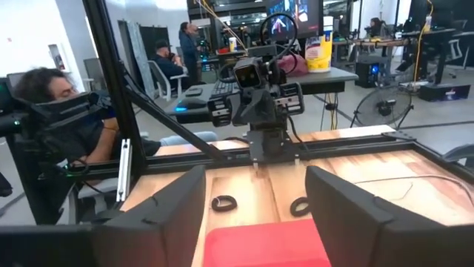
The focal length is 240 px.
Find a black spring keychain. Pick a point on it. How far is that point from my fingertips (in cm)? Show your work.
Where the fingertips would meet: at (257, 175), depth ≈ 10.9 cm
Black spring keychain: at (223, 199), depth ≈ 50.5 cm
Forward = object depth - fingertip depth = 50.5 - 10.9 = 39.6 cm
Right of the fingertips ≈ -3.4 cm
Down from the fingertips ≈ 11.7 cm
Total distance = √(forward² + right² + down²) = √(39.6² + (-3.4)² + 11.7²) = 41.4 cm
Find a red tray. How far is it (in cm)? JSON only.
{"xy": [272, 245], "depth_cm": 34.3}
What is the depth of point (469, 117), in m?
2.720
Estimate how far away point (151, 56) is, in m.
3.681
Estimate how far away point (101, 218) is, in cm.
47.9
